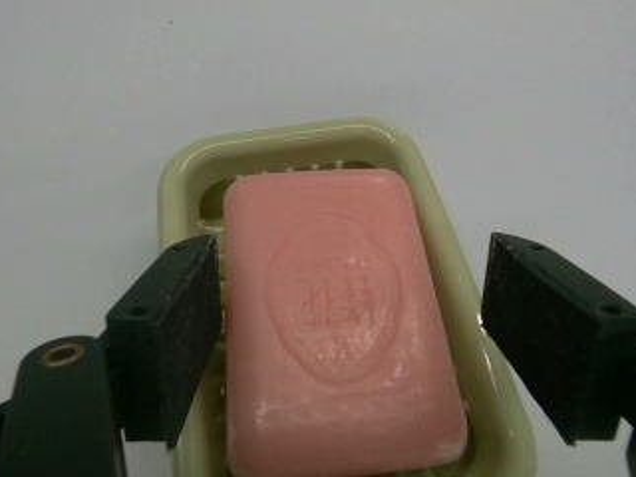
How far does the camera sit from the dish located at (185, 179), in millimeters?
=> approx. 129 mm
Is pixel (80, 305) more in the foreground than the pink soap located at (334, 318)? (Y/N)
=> N
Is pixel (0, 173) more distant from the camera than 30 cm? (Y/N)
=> N
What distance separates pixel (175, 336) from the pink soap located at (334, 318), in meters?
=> approx. 0.037 m
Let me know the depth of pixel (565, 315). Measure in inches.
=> approx. 2.8 in
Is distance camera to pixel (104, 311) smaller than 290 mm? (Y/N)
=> Y
